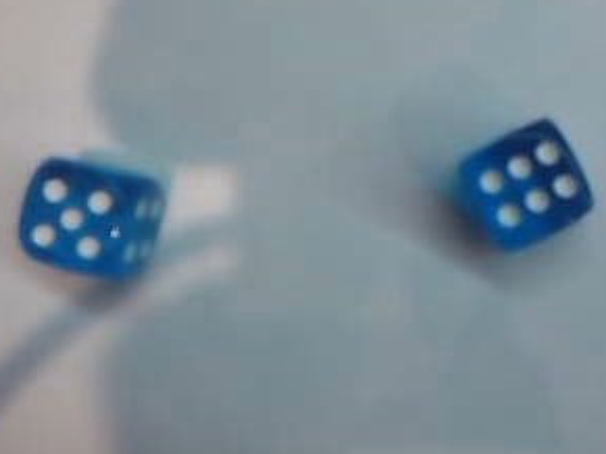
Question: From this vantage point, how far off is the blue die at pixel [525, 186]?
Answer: 10.0 centimetres.

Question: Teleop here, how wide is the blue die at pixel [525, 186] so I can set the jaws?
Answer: 1.2 centimetres.

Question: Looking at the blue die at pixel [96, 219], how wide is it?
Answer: 1.5 centimetres.

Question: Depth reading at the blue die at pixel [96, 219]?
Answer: 10.1 centimetres.

